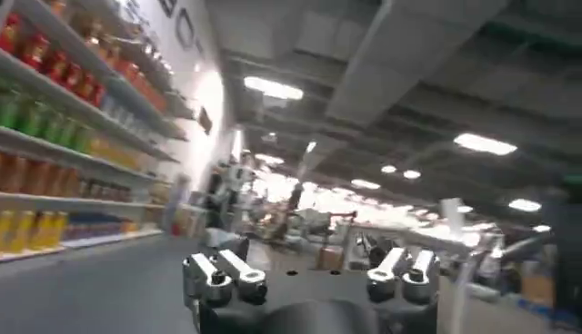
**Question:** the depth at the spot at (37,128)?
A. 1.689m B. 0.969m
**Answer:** A.

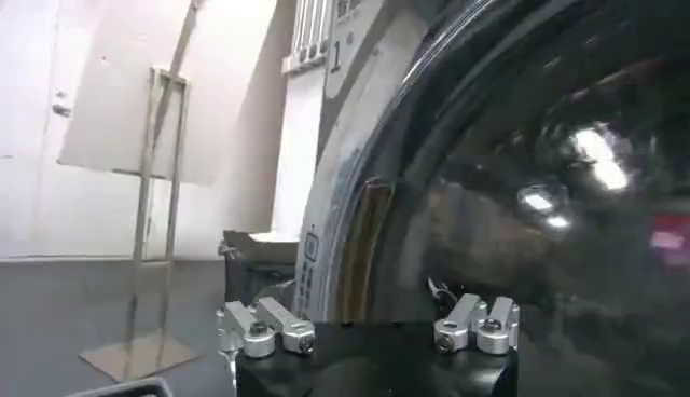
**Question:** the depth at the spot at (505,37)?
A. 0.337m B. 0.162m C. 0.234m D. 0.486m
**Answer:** C.

